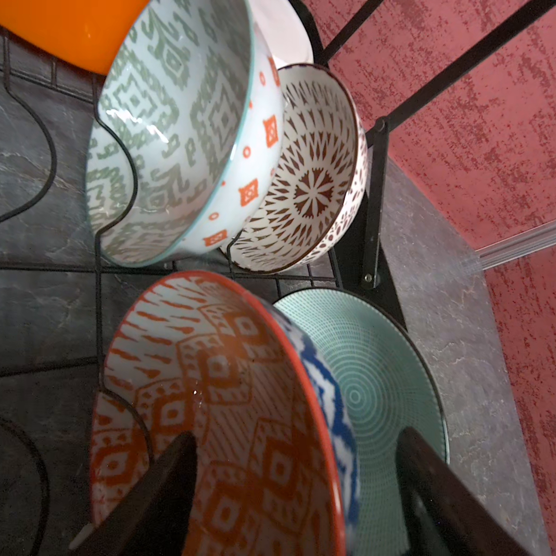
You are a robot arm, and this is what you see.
Question: Pushing the pale green bowl at (374, 385) from its left side in the image, would it travel toward the edge or the middle of the photo?
Answer: the edge

Question: If I push the pale green bowl at (374, 385) from its left side, will it move away from the centre or toward the centre of the photo?
Answer: away from the centre

